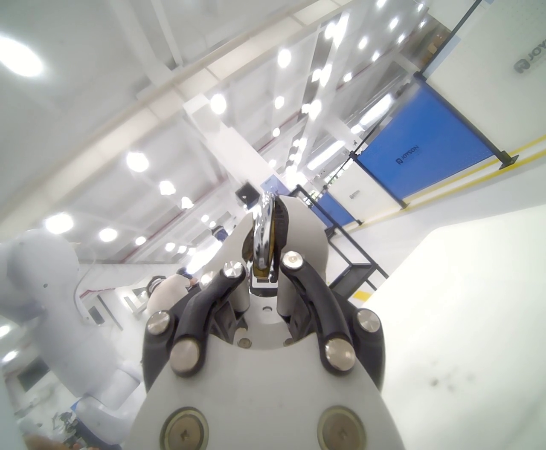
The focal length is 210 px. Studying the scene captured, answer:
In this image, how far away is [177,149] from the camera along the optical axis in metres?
4.071

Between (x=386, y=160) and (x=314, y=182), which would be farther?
(x=314, y=182)

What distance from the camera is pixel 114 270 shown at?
16.578 ft

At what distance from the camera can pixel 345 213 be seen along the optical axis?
4071 millimetres

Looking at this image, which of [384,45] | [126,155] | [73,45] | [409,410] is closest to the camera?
[409,410]

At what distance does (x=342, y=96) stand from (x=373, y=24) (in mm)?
1636

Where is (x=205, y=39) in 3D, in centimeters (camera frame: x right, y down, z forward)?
(-102.3, -280.2, 313.0)

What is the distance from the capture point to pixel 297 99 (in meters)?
5.188

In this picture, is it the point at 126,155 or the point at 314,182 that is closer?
the point at 126,155

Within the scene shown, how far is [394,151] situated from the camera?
2.528 metres

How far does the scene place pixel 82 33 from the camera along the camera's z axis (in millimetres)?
2049

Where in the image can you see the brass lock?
(261,240)

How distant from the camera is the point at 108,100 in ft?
9.167

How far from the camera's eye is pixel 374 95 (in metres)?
5.749

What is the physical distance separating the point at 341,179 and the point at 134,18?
3.590 m

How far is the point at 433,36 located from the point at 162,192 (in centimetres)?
733.8

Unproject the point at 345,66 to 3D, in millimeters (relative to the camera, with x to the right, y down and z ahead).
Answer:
(1816, -3615, 4801)

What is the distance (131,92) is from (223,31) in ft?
5.840
